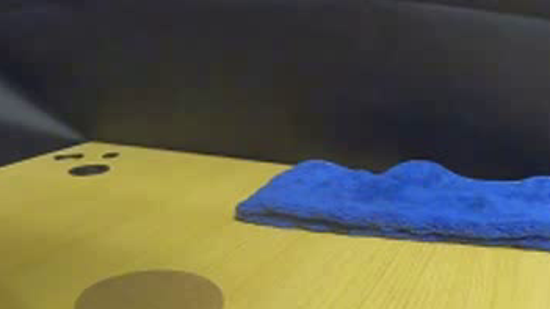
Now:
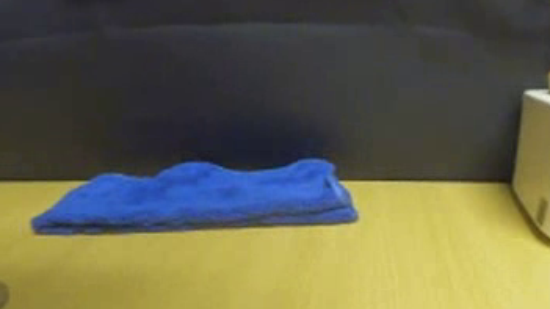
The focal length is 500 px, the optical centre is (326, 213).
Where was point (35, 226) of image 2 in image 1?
[240, 212]
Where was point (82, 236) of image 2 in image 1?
[301, 232]
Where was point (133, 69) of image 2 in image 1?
[383, 47]
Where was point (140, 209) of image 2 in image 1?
[380, 210]
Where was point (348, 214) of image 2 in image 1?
out of view
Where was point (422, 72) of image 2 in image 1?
out of view
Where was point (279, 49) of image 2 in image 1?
out of view
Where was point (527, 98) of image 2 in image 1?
out of view
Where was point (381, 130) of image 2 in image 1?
out of view
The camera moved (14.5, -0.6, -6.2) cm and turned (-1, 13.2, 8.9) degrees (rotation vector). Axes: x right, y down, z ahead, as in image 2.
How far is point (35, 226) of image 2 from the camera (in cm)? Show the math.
Match in image 1: (240, 212)
Lens distortion: too large to triangulate
Depth by eye ≈ 50.1 cm
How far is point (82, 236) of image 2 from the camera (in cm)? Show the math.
Match in image 1: (301, 232)
Lens distortion: too large to triangulate
Depth by eye ≈ 49.5 cm
